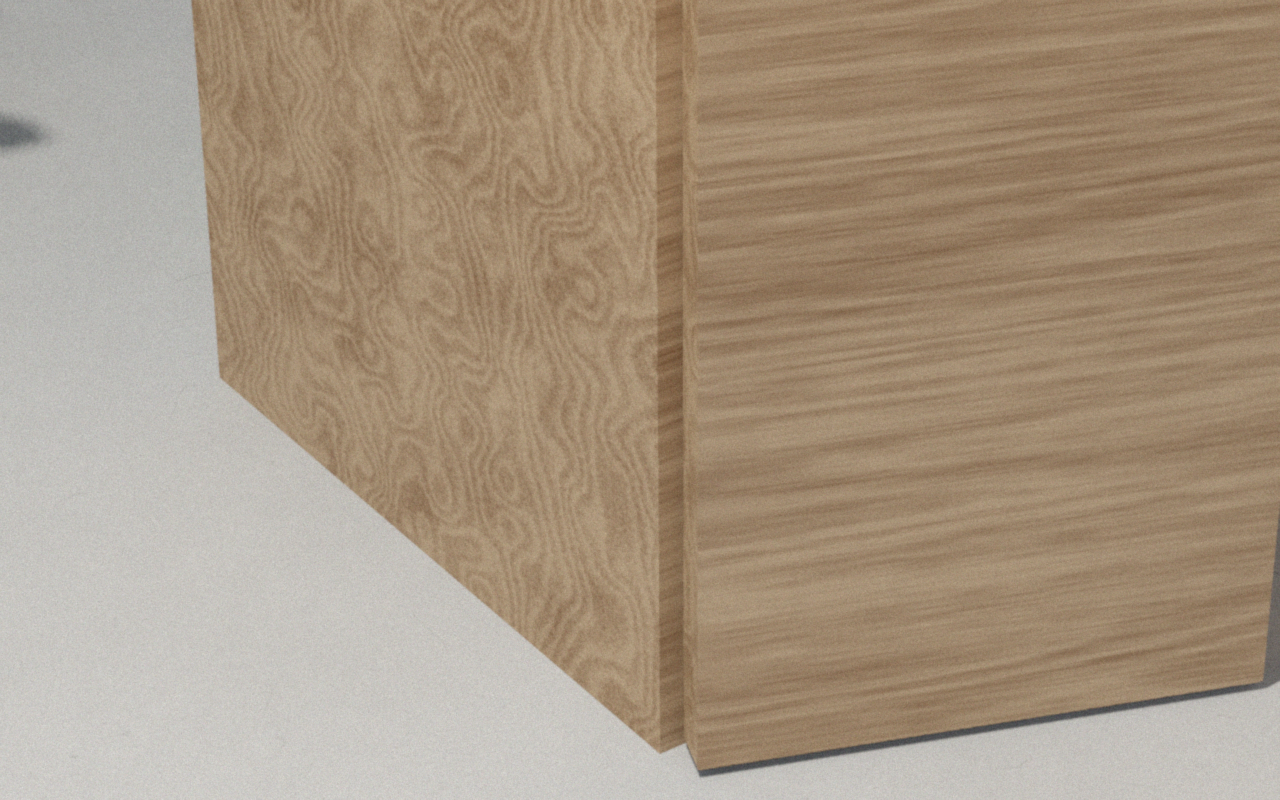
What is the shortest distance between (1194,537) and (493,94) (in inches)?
8.03

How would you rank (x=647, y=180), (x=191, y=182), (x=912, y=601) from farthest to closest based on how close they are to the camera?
1. (x=191, y=182)
2. (x=912, y=601)
3. (x=647, y=180)

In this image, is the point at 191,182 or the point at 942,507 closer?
the point at 942,507

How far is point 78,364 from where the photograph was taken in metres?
1.131

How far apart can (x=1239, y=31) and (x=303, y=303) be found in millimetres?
293

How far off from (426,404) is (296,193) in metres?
0.072

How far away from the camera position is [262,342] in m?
1.092

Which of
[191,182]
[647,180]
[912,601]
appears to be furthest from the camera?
[191,182]

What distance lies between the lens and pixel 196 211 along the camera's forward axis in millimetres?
1209

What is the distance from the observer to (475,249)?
0.968m

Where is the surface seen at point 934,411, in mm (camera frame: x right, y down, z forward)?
(70, 3, 921)

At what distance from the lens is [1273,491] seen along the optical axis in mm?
958

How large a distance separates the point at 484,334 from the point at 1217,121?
196 mm

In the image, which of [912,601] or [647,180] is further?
[912,601]

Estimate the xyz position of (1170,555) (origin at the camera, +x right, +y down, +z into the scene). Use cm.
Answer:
(13.1, 3.8, 96.0)

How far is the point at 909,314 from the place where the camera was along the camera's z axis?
90.5cm

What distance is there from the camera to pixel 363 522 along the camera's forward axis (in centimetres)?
105.9

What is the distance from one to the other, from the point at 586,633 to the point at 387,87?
0.146 meters

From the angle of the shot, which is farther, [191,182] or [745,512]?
[191,182]

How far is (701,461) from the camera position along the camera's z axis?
2.991ft

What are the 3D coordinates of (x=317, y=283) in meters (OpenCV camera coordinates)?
(-0.087, -0.031, 1.050)

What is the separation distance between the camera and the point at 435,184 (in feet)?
3.198

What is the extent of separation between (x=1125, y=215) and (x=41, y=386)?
14.15 inches
